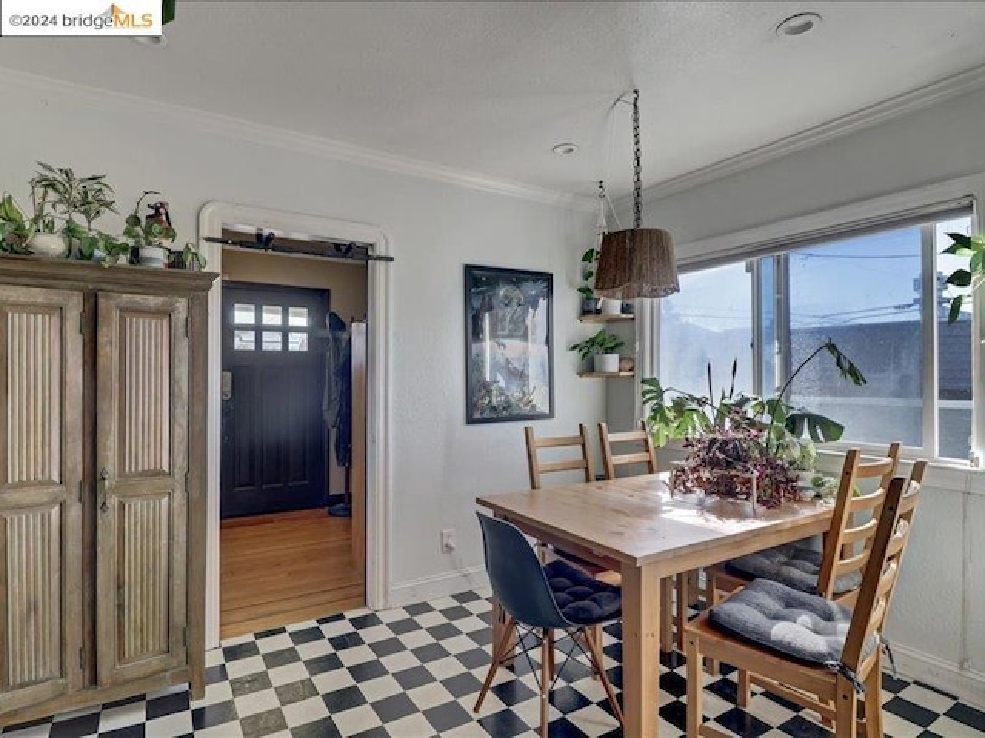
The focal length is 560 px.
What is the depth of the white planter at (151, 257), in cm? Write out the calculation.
Edges: (138, 257), (168, 257)
True size ≈ 11.7 cm
Apparent size = 168 − 138 = 30 px
Depth = focal length × true size ÷ apparent size = 560 × 11.7 ÷ 30 = 218.4 cm
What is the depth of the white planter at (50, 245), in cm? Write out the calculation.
Edges: (28, 245), (66, 246)
True size ≈ 13.4 cm
Apparent size = √((66 − 28)² + (246 − 245)²) = 38 px
Depth = focal length × true size ÷ apparent size = 560 × 13.4 ÷ 38 = 197.5 cm
